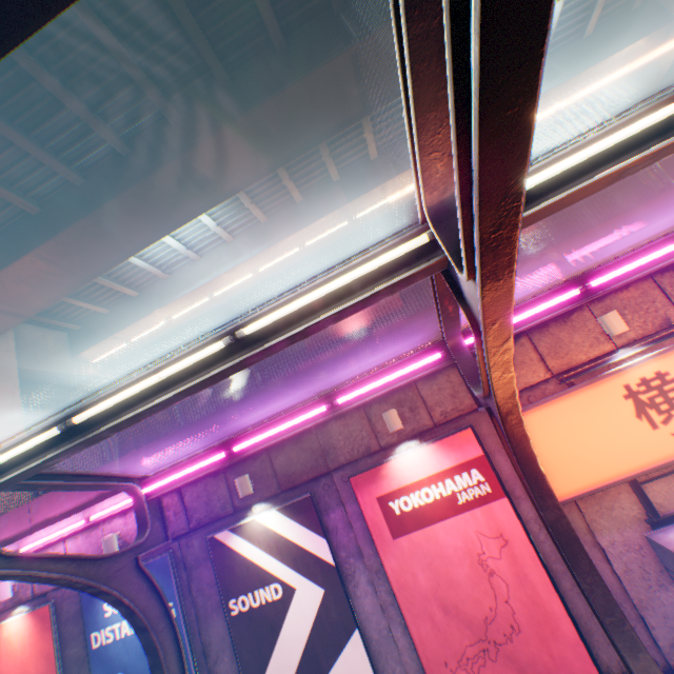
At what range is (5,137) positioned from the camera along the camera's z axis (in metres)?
8.82

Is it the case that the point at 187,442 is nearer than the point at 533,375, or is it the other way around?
the point at 533,375

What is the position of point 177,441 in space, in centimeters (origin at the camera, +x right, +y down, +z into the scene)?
(-395, 260, 835)

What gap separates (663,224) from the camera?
21.3 ft

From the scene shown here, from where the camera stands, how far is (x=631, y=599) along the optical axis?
5512mm

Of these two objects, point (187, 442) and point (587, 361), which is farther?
point (187, 442)

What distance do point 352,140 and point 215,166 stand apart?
578 cm

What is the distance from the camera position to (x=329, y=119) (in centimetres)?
1002

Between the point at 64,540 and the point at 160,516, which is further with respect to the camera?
the point at 64,540

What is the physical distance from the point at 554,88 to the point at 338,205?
29.5 feet

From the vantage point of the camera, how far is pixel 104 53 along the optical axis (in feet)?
26.6

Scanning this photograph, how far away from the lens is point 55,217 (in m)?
10.2

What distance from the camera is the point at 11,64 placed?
7.70 meters

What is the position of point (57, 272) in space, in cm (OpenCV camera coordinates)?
(-926, -215, 1116)

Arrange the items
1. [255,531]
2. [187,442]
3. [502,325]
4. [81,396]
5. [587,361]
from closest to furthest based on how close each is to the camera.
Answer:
[502,325], [587,361], [255,531], [187,442], [81,396]

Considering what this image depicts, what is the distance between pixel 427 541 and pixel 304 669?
3.40 meters

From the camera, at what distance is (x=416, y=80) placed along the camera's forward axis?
78.9 inches

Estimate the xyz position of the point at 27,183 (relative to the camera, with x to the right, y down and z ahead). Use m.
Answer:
(-9.13, -4.53, 9.95)

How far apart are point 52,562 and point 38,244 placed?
9226 millimetres

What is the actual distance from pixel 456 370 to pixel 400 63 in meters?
5.79

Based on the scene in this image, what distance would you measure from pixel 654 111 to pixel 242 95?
931 centimetres

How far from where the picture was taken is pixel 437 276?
414cm

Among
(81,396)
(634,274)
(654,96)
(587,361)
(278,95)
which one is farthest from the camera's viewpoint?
(81,396)
